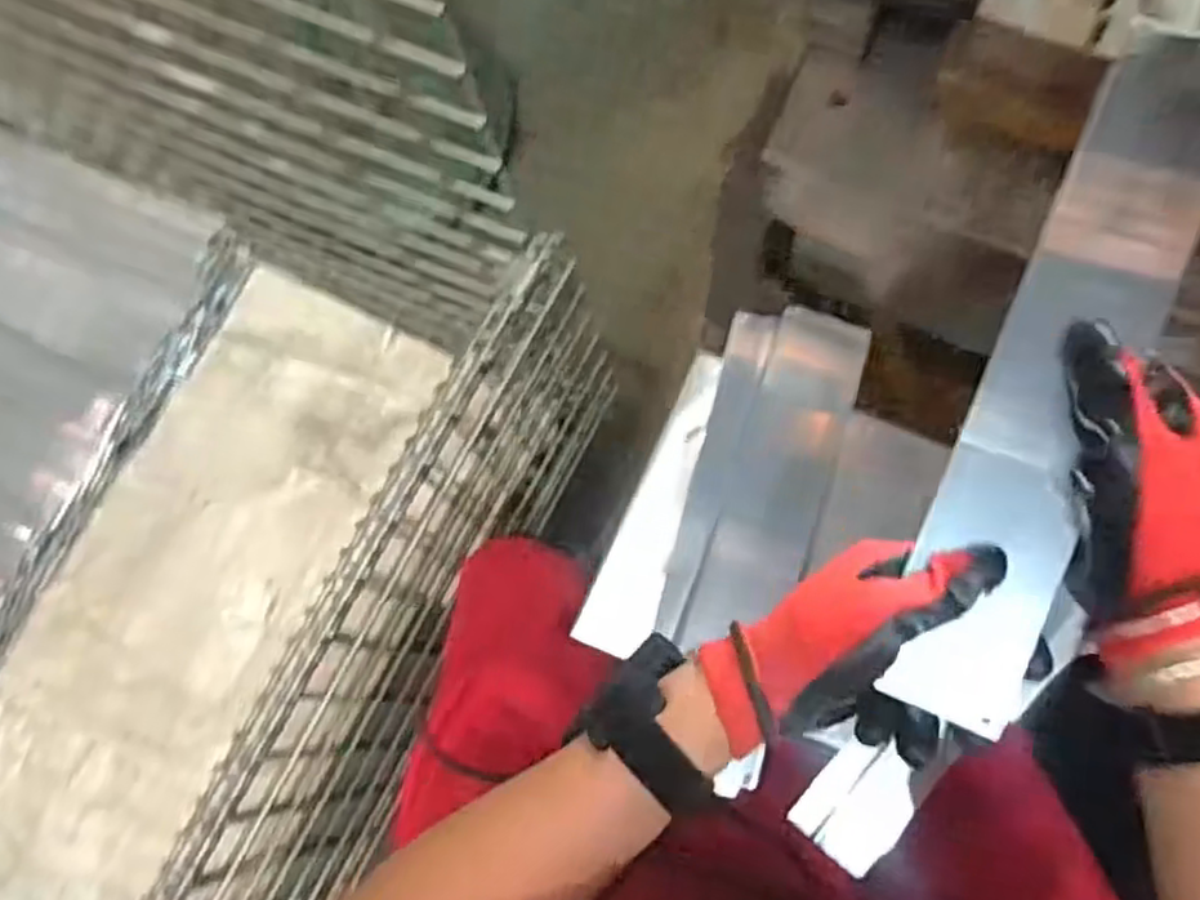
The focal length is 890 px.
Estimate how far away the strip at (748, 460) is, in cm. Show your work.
Edge pixels: (798, 308), (708, 639)
Real span ≈ 23.8 cm
Span in the image = √((798 − 708)² + (639 − 308)²) = 343 px
Distance from the camera = focal length × real span ÷ span in the image = 890 × 23.8 ÷ 343 = 61.8 cm
